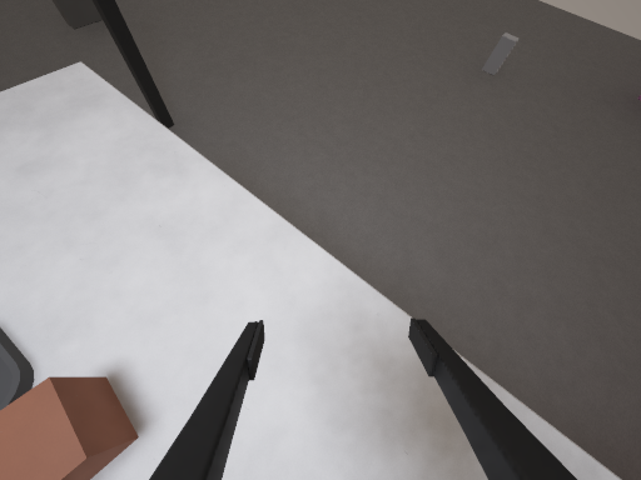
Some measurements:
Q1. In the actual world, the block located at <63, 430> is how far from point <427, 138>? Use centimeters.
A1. Around 184.4 centimeters, point to point.

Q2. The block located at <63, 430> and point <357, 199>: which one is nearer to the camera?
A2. The block located at <63, 430>, by the look of it.

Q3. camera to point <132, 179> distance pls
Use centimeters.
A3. Approximately 28.7 centimeters.

